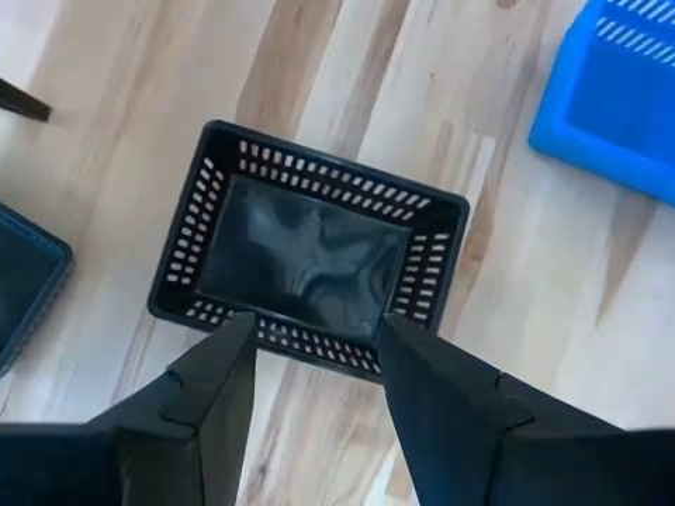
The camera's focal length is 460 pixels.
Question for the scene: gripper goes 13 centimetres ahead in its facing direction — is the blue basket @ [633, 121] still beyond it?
yes
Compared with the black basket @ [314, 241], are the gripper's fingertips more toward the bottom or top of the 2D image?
bottom
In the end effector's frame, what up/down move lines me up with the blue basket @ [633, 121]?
up: 3.7 centimetres
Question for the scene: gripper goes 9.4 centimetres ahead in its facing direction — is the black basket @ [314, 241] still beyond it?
yes
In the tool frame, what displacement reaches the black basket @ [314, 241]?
right: 0.9 centimetres, down: 3.9 centimetres, forward: 19.6 centimetres
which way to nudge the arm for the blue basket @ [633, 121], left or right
right
